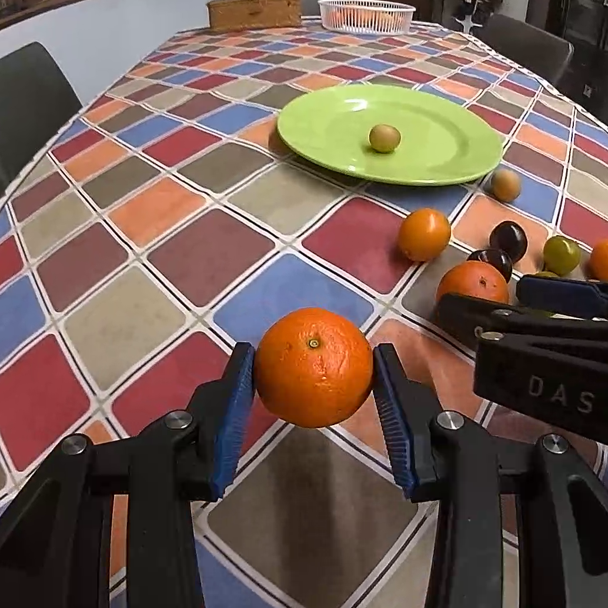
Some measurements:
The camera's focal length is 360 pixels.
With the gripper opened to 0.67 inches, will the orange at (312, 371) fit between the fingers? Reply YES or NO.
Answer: NO
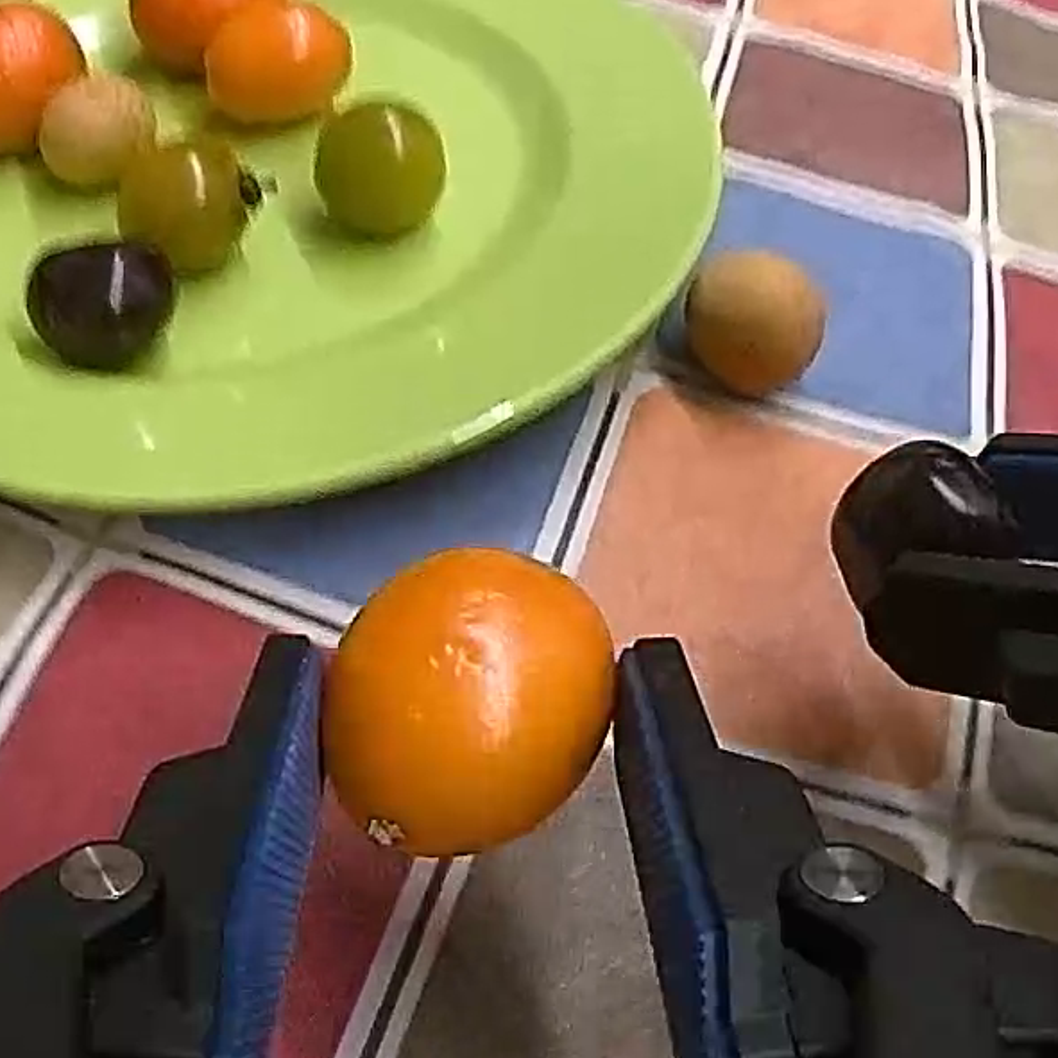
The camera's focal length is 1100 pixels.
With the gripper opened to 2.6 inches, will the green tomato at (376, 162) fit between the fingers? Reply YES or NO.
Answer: YES
